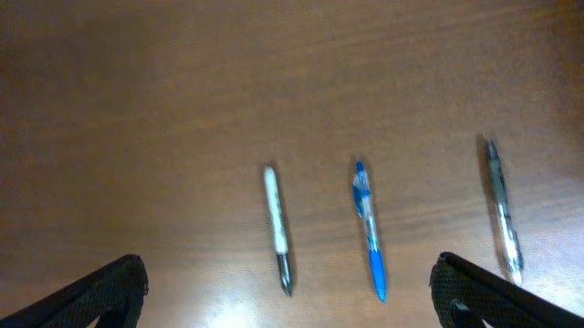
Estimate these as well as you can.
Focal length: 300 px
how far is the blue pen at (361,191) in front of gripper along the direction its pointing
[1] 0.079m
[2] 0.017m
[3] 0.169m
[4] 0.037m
3
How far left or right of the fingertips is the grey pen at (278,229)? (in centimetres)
1.3cm to the left
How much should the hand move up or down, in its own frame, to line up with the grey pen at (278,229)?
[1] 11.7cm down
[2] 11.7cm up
1
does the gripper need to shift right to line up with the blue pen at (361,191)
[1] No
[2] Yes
2
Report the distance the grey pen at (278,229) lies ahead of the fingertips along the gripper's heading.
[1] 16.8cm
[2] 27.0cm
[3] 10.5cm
1
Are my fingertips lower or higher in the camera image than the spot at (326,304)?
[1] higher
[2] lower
1
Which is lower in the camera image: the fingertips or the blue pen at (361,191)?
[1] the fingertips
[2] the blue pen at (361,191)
1
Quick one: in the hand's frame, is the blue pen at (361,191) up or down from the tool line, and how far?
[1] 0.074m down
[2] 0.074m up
1
